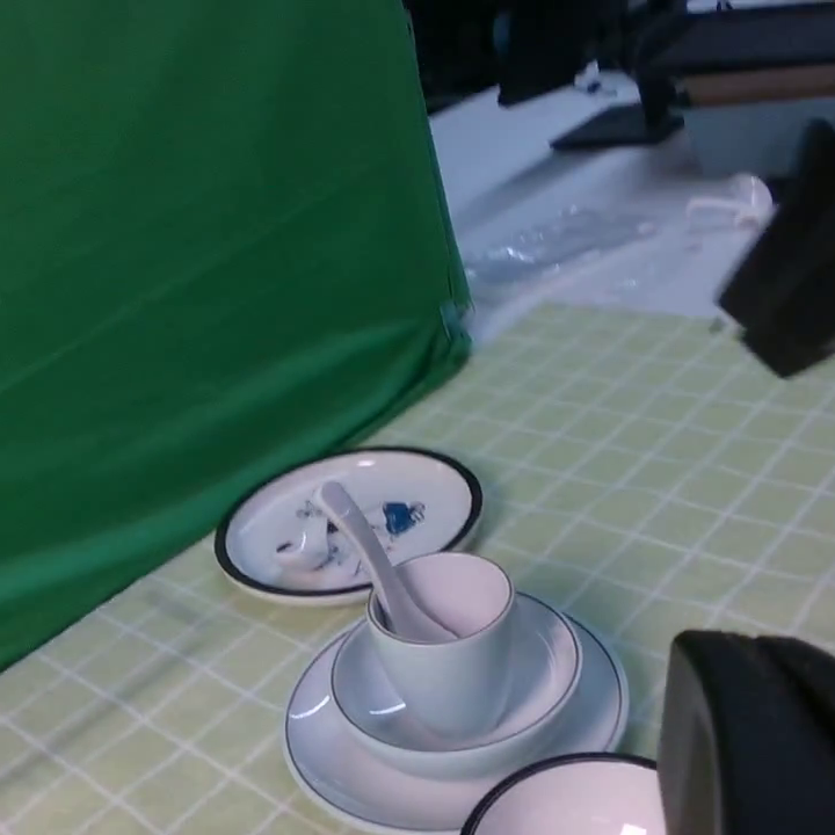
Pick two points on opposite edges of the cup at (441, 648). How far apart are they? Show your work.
Real size ≈ 9.1 cm
Endpoints: (441, 552), (441, 735)
Size in the image = 735 - 552 = 183 px
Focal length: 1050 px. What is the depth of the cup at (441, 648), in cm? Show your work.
Depth = focal length × real size / size in the image = 1050 × 9.1 / 183 = 52.2 cm
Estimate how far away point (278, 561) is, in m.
0.712
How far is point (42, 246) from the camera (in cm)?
66.4
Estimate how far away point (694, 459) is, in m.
0.747
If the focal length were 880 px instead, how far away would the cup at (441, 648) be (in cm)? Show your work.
Depth = focal length × real size / size in the image = 880 × 9.1 / 183 = 43.8 cm
